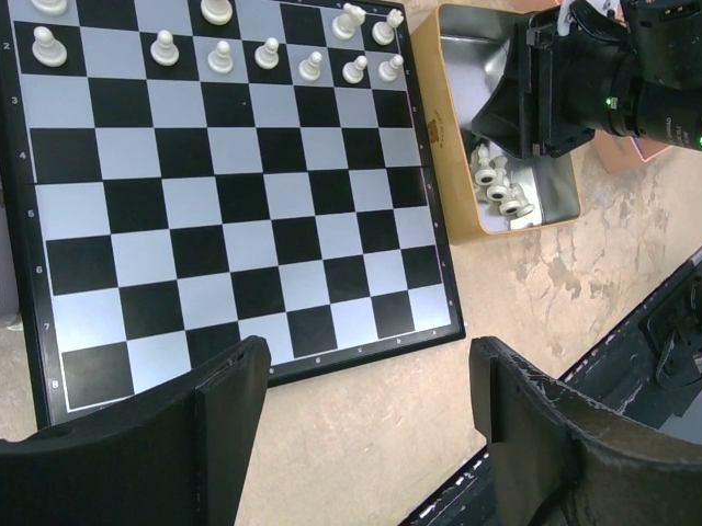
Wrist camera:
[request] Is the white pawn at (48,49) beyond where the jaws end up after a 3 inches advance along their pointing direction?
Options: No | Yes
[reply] Yes
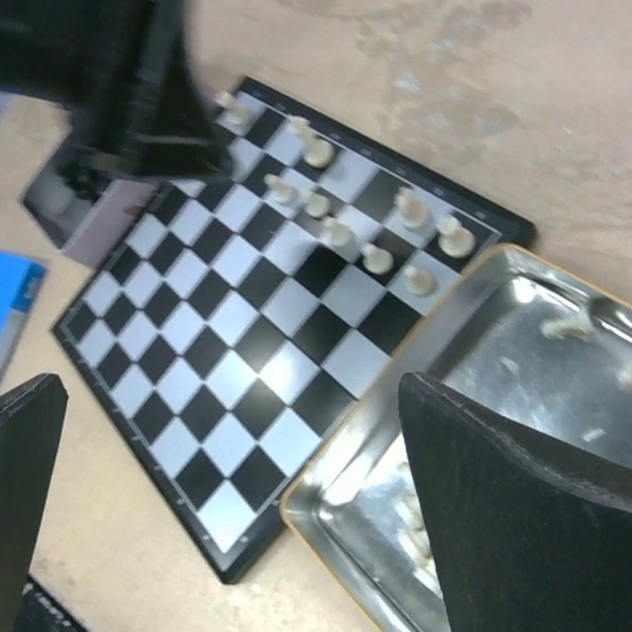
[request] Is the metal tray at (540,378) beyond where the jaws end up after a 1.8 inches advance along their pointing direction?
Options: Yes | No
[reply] Yes
